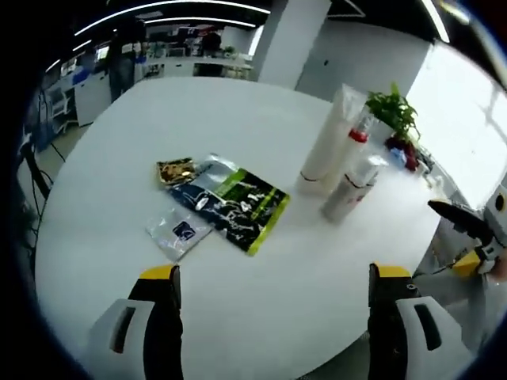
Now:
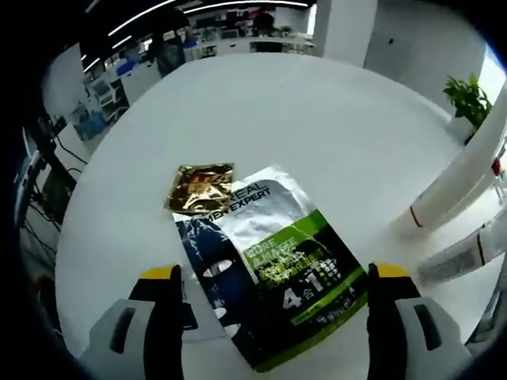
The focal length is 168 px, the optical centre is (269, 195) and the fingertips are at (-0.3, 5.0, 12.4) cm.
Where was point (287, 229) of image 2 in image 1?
[229, 178]
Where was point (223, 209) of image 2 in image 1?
[192, 178]
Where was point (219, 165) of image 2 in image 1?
[182, 159]
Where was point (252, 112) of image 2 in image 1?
[200, 127]
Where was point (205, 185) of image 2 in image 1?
[178, 169]
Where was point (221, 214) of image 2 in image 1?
[192, 180]
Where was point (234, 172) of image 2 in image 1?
[193, 161]
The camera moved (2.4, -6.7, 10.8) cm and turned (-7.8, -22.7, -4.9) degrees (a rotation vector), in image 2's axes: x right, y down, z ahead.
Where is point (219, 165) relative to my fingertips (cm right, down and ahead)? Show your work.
Match in image 1: (182, 159)
Lens distortion: too large to triangulate
Depth ~ 17.4 cm
Right of the camera ~ -5.5 cm
Down from the camera ~ -3.3 cm
From the fingertips = (right, down, depth) - fingertips = (-5.5, -3.3, 17.4) - (-0.3, 5.0, 12.4) = (-5.2, -8.3, 5.0) cm
Is that point where the fingertips would close? no
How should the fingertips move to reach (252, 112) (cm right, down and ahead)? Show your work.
Match in image 1: (200, 127)
Lens distortion: too large to triangulate
Depth ~ 23.7 cm
Right of the camera ~ -2.7 cm
Down from the camera ~ -12.8 cm
From the fingertips = (right, down, depth) - fingertips = (-2.7, -12.8, 23.7) - (-0.3, 5.0, 12.4) = (-2.4, -17.8, 11.3) cm
Is that point where the fingertips would close? no
